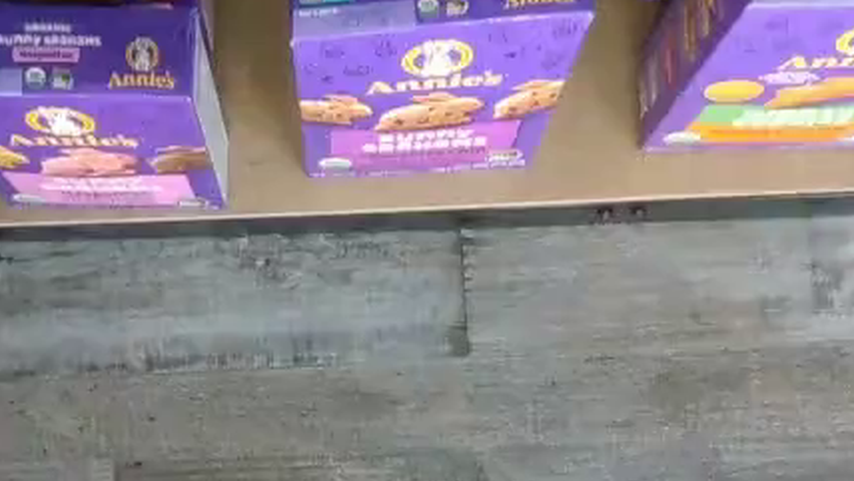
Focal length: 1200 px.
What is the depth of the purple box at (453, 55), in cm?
57.2
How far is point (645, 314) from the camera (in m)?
0.80
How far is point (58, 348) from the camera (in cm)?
82.3
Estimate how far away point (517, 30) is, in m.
0.56
